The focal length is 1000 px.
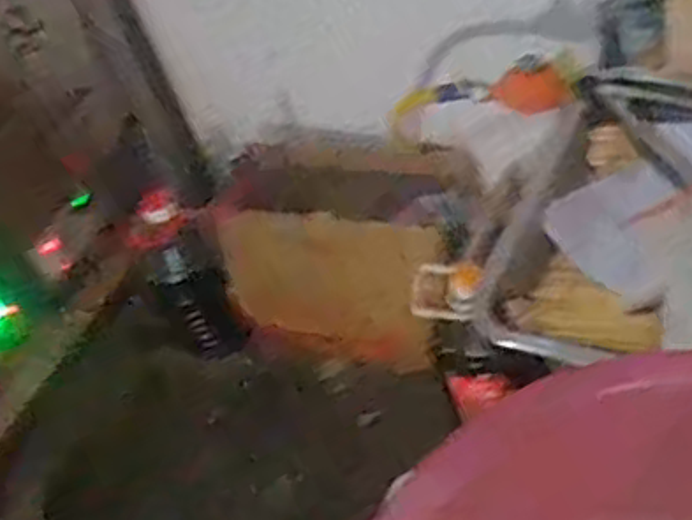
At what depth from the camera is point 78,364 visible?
1.705 m

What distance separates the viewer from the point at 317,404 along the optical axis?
1698 mm

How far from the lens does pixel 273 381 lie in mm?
1765

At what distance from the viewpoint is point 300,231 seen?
5.493 feet

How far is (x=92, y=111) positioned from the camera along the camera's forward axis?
171.4 cm

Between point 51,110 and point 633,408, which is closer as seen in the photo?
point 633,408

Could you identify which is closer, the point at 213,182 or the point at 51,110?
the point at 51,110

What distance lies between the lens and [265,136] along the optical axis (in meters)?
1.800

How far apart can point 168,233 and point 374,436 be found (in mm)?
491

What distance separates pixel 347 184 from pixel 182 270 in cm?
32.5

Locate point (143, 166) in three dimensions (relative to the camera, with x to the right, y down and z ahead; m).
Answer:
(-0.355, -0.163, 1.780)

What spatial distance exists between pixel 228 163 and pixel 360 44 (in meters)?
0.354

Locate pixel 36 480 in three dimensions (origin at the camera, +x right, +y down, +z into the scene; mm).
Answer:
(-507, 361, 1641)

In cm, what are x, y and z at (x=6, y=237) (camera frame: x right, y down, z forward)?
(-54.4, -3.6, 163.0)

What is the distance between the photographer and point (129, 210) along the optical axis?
1776mm

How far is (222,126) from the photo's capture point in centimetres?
181.0

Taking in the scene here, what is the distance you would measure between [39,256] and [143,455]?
1.248ft

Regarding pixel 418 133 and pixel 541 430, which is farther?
pixel 418 133

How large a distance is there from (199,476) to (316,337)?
0.326 metres

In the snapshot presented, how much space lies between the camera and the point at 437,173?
1.666 metres

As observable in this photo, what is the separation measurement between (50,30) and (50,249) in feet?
1.155

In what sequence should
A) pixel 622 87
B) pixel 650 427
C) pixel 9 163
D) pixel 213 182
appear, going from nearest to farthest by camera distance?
1. pixel 650 427
2. pixel 622 87
3. pixel 9 163
4. pixel 213 182

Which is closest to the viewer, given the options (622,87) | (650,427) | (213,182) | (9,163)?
(650,427)
